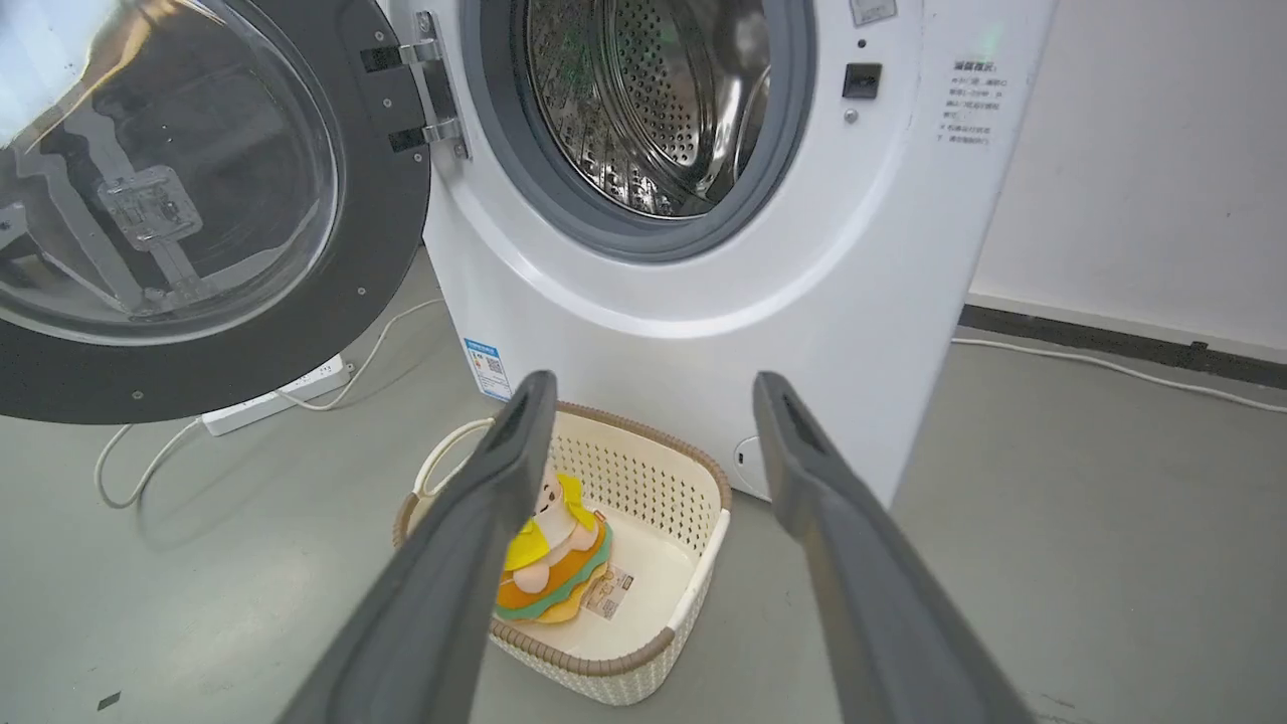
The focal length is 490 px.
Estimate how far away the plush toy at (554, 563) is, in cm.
48.2
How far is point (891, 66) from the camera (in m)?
0.31
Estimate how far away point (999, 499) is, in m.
0.60
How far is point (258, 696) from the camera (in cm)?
49.3
